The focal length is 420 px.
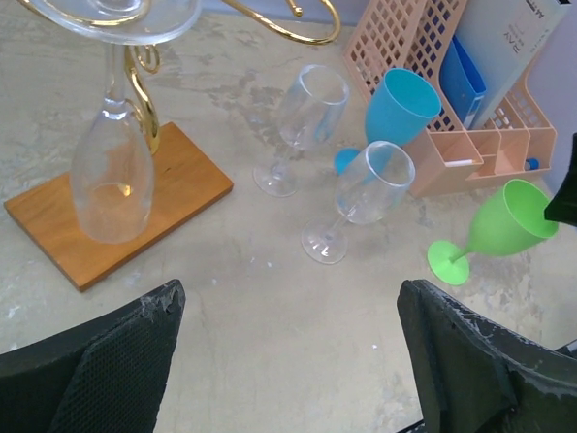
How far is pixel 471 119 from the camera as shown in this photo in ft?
2.12

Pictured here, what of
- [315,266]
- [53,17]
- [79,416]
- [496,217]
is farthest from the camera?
[315,266]

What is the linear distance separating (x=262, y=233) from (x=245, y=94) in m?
0.24

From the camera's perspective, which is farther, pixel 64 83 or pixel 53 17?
pixel 64 83

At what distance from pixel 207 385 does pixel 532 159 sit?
0.71 m

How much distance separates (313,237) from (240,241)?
9.9 cm

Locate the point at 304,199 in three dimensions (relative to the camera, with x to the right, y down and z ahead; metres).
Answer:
(0.023, -0.024, 0.588)

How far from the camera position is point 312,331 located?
496 millimetres

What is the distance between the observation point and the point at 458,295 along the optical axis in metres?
0.59

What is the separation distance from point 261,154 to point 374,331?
0.948 ft

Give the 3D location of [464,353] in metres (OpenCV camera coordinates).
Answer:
(0.042, 0.033, 0.096)

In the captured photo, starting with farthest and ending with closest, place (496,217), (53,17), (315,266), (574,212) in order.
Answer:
(315,266) > (496,217) > (574,212) > (53,17)

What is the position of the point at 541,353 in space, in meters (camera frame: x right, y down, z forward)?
(0.052, 0.028, 0.080)

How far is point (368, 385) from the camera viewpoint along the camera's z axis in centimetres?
48.2

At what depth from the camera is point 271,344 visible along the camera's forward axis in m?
0.47

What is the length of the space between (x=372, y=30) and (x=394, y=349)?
1.687 feet

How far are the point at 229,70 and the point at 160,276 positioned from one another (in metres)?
0.36

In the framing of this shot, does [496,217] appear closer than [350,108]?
Yes

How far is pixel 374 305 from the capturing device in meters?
0.54

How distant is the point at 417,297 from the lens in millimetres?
133

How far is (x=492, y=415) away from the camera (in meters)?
0.08

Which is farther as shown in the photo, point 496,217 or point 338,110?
point 496,217

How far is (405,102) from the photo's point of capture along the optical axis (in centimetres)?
55.6
